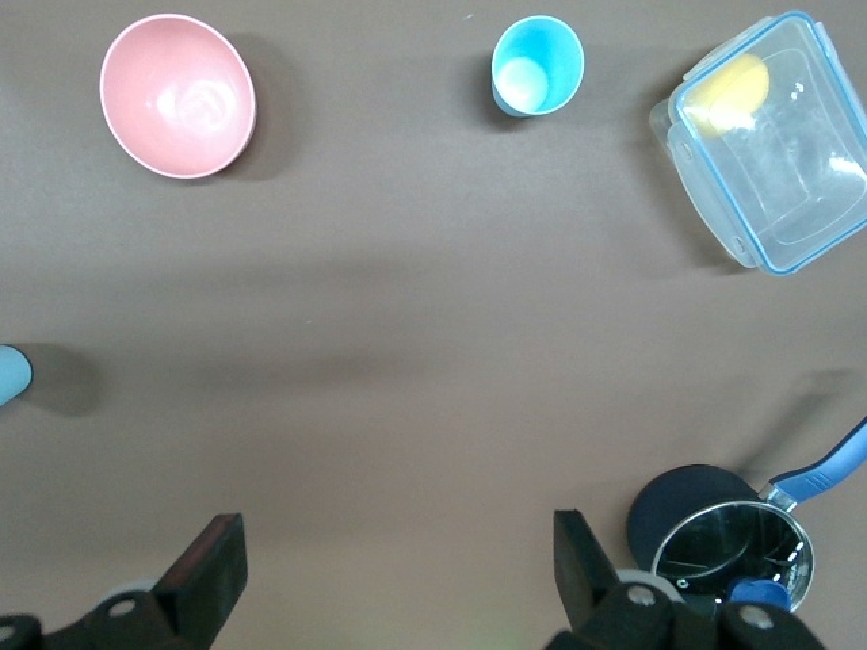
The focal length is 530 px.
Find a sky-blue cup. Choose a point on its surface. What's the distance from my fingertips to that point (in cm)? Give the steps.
Where the fingertips would meet: pixel (402, 517), depth ~ 16.4 cm
Sky-blue cup: pixel (537, 67), depth ~ 50.3 cm
Forward = object depth - fingertip depth = 50.3 - 16.4 = 33.9 cm
Right of the fingertips ~ 10.8 cm
Down from the fingertips ~ -31.1 cm
Straight-line distance = sqrt(forward**2 + right**2 + down**2) = sqrt(33.9**2 + 10.8**2 + (-31.1)**2) = 47.3 cm
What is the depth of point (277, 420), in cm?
58.6
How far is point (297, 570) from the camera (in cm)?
63.0
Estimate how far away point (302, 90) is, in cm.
50.9
